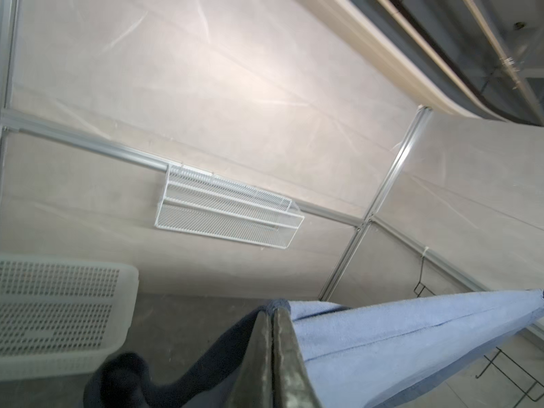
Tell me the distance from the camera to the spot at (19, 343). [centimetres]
52.4 centimetres.
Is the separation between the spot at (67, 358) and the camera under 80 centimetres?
Yes.
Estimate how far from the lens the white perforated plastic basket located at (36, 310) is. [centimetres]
59.4 centimetres.
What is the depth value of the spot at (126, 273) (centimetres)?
68.0 centimetres.
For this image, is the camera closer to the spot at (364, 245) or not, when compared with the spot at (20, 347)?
No.
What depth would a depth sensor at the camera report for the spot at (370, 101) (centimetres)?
81.9 centimetres.
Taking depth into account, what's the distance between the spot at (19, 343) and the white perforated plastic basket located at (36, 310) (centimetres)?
8.8 centimetres.
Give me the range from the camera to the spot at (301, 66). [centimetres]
67.4 centimetres.
